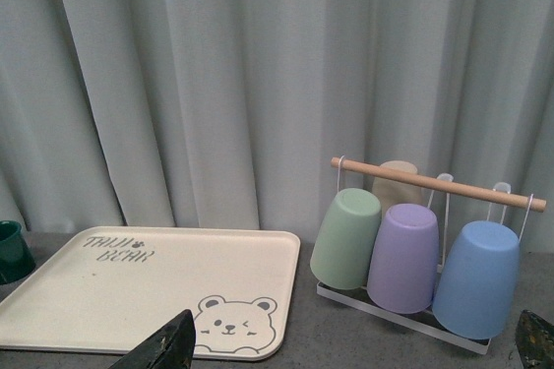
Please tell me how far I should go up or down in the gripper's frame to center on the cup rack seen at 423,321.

Move 26.4 cm down.

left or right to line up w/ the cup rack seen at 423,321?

I'm going with right.

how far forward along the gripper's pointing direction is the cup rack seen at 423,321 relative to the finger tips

Close to 28.4 cm.

